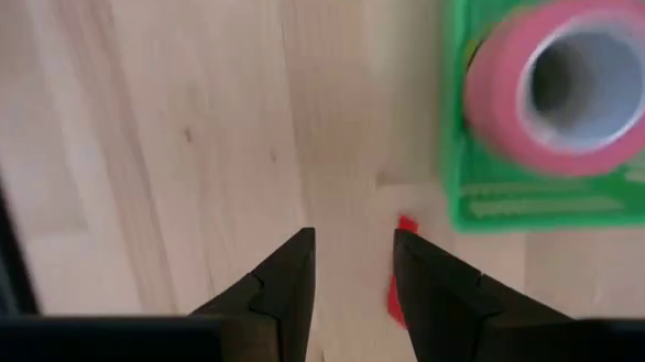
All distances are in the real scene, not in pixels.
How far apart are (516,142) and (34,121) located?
0.849 feet

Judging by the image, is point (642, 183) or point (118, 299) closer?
point (642, 183)

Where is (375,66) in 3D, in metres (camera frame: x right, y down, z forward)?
(0.031, -0.066, 0.206)

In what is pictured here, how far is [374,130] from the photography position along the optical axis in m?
0.21

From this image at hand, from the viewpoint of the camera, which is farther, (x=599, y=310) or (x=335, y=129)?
(x=599, y=310)

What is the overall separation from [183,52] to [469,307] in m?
0.20

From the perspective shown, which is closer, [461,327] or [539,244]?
[461,327]

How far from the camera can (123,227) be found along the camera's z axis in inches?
8.92

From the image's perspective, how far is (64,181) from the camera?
0.22 metres

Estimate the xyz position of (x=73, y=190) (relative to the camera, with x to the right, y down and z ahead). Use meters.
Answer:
(-0.156, 0.006, 0.222)

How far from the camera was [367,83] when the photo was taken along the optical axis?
8.20 inches

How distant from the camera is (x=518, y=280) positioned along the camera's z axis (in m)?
0.23

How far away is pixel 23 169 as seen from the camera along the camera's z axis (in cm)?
21.9

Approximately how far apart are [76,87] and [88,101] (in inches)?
0.40

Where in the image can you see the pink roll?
(585, 86)

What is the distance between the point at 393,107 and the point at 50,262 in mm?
241

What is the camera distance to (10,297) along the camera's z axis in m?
0.23

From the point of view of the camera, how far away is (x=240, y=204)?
0.22m
